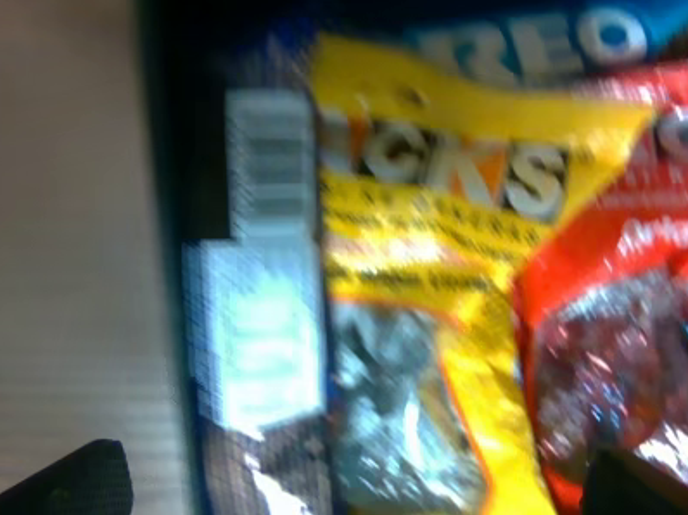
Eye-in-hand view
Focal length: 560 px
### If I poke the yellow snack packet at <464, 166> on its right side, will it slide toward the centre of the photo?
yes

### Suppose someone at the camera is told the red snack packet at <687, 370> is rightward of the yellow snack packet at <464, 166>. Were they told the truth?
yes

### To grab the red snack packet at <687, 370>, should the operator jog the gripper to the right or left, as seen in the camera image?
right

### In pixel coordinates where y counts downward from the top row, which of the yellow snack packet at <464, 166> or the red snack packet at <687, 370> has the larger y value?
the red snack packet

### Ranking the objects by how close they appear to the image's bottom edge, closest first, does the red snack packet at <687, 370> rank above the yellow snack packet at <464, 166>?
yes

